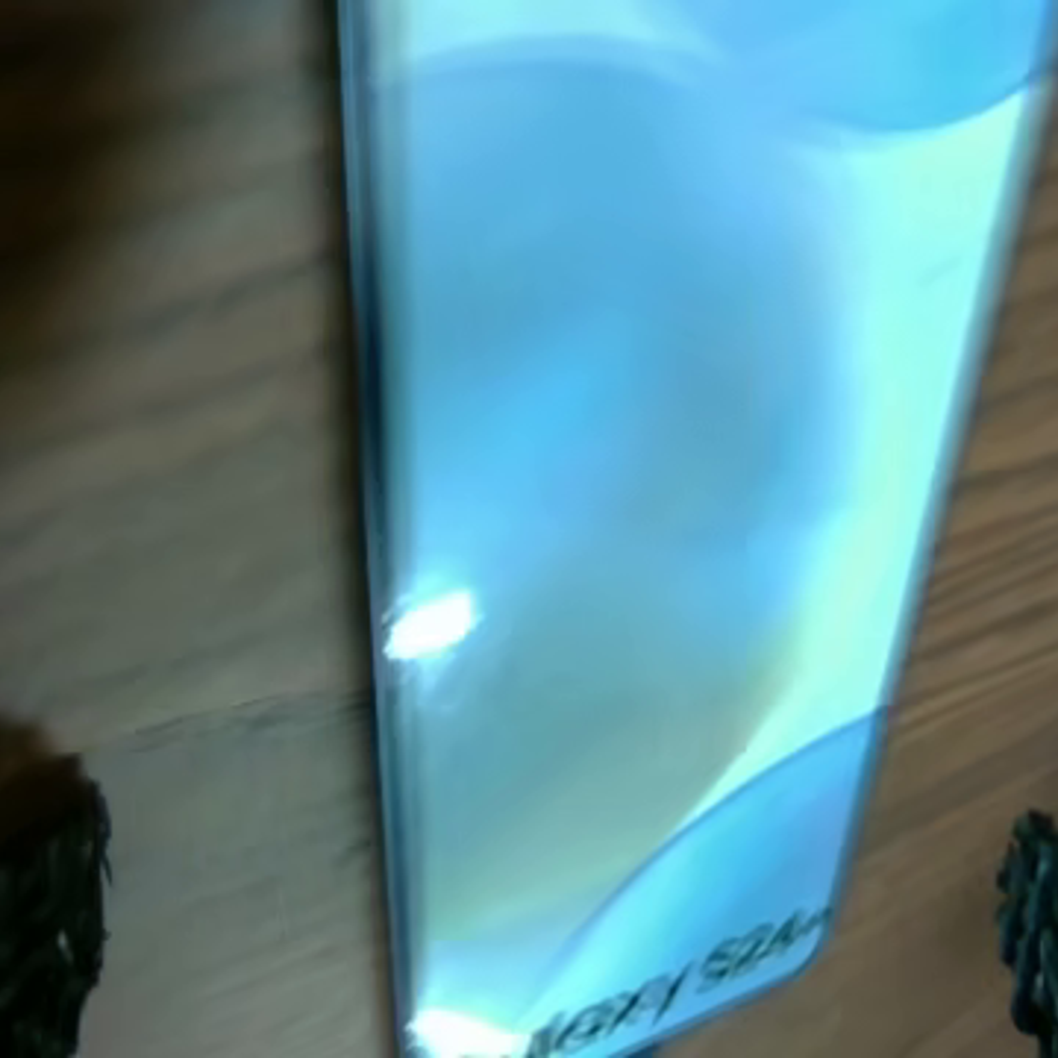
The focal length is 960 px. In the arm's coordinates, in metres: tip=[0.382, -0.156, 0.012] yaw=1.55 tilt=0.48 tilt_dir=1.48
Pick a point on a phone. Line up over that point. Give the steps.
Phone: pixel (686, 189)
Spot straight below the gripper: (484, 766)
Gap right in the image ≈ 0.021 m
Gap up in the image ≈ 0.061 m
Image right, in the arm's axes = (cos(yaw), sin(yaw)) = (cos(1.55), sin(1.55)) = (0.021, 1.000)
Image up, in the arm's axes = (-sin(yaw), cos(yaw)) = (-1.000, 0.021)
Move = gap right * image right + gap up * image up = 0.021 * (0.021, 1.000) + 0.061 * (-1.000, 0.021) = (-0.061, 0.022) m
Goal = tip + move = (0.382, -0.156) + (-0.061, 0.022) = (0.321, -0.134) m
Length of the move = sqrt((-0.061)^2 + 0.022^2) = 0.065 m
Already lined up (within 0.02 m)? 0.065 >= 0.02, so no
